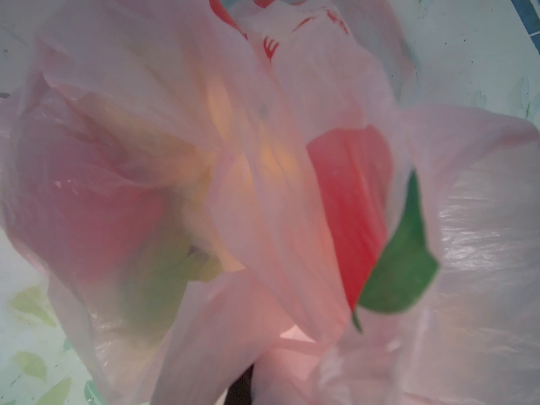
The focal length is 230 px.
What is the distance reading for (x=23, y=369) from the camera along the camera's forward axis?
0.135 meters

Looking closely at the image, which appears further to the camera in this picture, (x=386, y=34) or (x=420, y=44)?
(x=420, y=44)

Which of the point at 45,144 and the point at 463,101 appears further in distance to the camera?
the point at 463,101

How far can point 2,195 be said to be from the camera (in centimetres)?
12.7

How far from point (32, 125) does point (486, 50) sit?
55.9cm

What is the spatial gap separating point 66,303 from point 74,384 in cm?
6.3

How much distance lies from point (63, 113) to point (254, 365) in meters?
0.174

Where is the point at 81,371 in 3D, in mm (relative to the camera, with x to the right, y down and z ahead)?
(-144, 120, 152)

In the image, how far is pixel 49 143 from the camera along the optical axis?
0.437 ft

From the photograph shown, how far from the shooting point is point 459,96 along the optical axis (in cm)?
36.8

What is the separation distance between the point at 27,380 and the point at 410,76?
46.3 centimetres

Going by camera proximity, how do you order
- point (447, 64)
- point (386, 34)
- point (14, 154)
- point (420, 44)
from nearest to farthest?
point (14, 154)
point (386, 34)
point (420, 44)
point (447, 64)

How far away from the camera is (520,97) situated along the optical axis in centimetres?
46.6

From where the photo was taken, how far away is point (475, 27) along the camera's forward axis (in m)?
0.367

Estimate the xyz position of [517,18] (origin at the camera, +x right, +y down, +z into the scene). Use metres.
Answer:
(0.390, -0.271, 0.425)

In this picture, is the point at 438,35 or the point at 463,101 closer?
the point at 438,35

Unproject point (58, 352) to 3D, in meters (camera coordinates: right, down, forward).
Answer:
(-0.155, 0.102, 0.145)

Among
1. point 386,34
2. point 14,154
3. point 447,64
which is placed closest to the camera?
point 14,154

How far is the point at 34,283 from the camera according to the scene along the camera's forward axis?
137 millimetres

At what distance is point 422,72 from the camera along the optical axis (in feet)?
1.048

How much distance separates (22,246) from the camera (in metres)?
0.132

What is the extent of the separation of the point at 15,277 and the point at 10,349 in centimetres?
4.8
